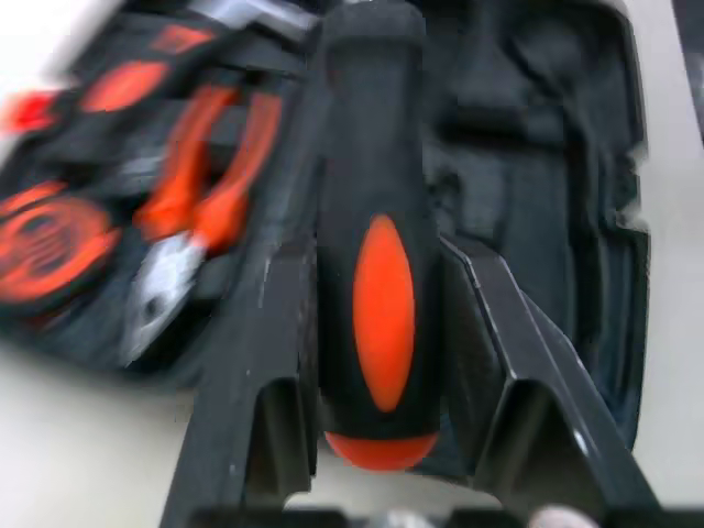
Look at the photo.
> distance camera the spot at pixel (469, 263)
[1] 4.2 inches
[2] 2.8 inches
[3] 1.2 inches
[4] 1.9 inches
[2] 2.8 inches
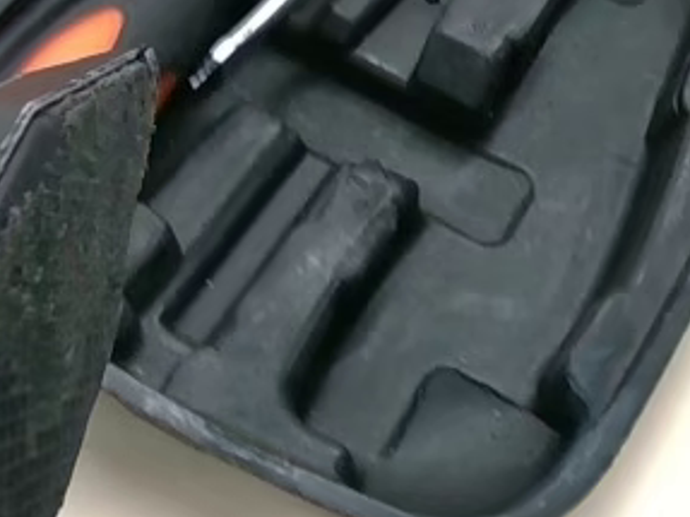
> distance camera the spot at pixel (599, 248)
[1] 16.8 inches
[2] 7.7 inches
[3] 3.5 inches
[2] 7.7 inches
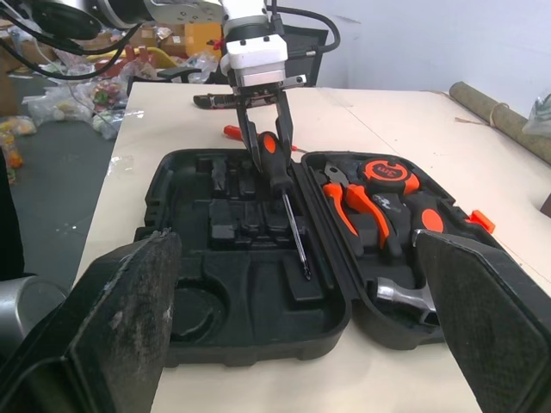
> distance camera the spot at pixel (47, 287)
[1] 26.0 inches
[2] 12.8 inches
[2] 12.8 inches
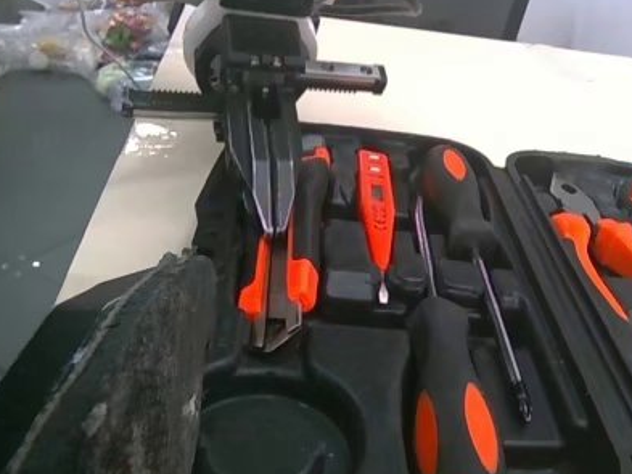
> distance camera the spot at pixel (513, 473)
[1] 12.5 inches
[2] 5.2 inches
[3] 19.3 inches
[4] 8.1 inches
[4] 8.1 inches
